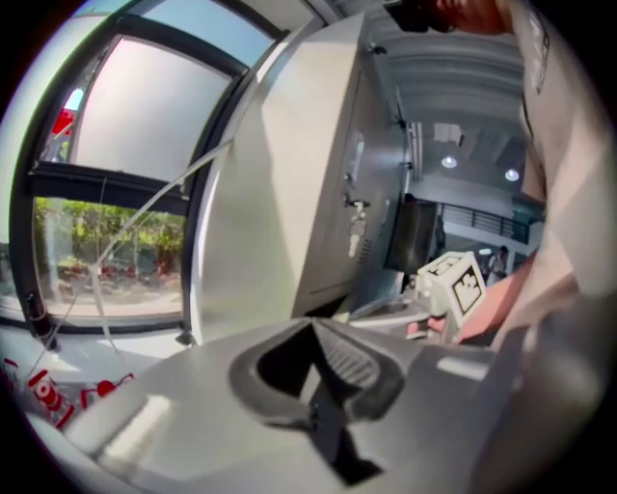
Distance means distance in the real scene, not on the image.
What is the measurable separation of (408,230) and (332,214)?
2.600 ft

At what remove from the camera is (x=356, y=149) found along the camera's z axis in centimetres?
19.6

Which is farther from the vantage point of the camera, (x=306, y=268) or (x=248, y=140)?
(x=248, y=140)

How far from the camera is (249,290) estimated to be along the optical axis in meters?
0.223

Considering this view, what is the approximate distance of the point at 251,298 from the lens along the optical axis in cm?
21.8

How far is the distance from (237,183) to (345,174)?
242 millimetres

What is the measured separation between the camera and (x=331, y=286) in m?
0.236

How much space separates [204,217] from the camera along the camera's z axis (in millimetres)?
478

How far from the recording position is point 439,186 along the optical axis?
433.4cm

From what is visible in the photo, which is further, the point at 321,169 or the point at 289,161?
the point at 289,161

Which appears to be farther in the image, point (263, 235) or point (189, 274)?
point (189, 274)

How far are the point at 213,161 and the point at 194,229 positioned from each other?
0.324m

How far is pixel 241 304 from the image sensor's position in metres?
0.238

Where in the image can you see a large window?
[106,232]

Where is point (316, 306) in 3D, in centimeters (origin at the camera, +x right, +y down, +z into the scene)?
(1.0, 9.0, 21.3)

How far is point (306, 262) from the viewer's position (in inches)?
6.48

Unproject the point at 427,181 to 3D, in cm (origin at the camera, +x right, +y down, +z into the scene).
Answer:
(476.2, -268.0, 464.5)

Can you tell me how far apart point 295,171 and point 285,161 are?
0.108ft
